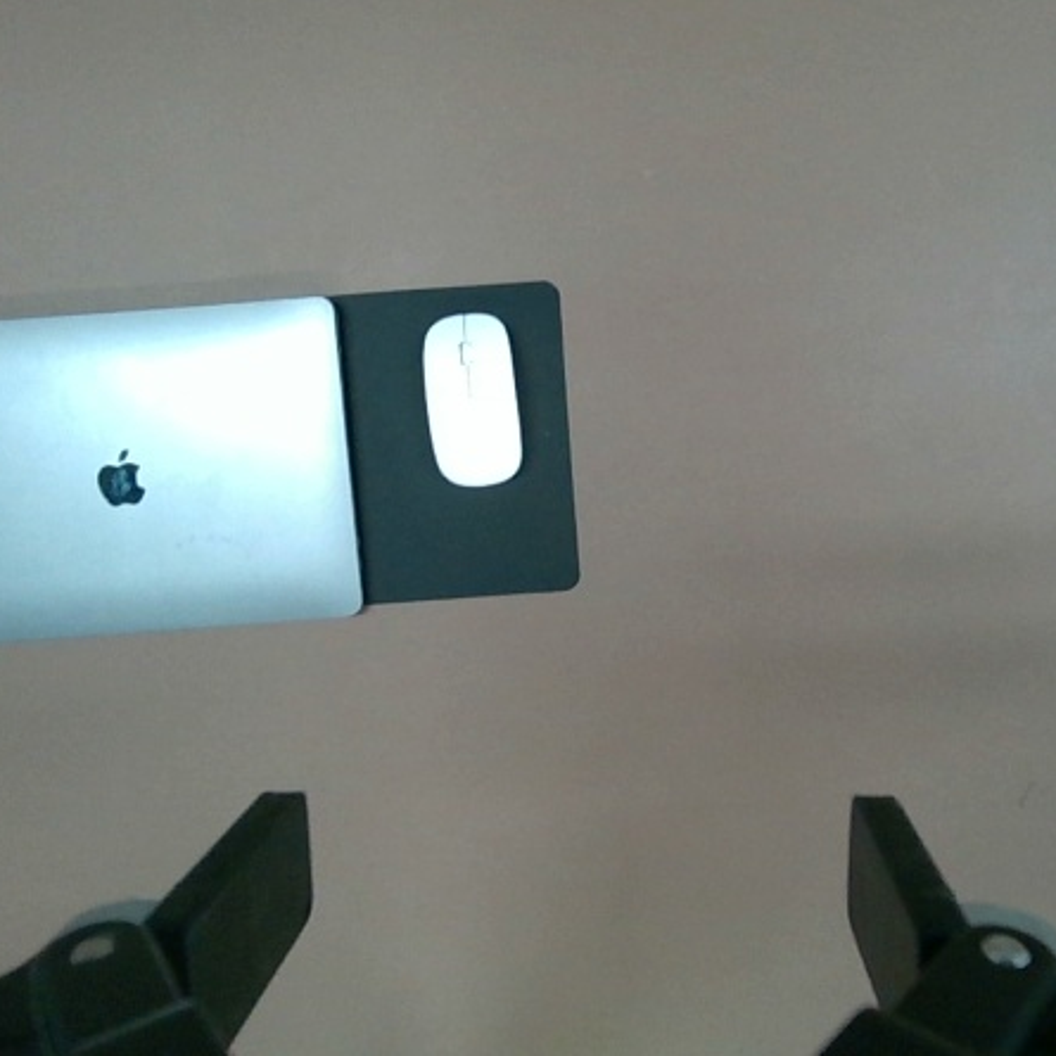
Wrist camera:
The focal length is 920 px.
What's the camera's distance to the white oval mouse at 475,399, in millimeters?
608 millimeters
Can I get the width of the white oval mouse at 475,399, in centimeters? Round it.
6 centimeters
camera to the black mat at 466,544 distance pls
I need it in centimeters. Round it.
62 centimeters
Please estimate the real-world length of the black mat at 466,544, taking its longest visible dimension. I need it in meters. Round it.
0.21 meters
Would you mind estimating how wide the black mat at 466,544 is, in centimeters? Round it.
15 centimeters
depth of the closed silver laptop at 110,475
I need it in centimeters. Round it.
60 centimeters
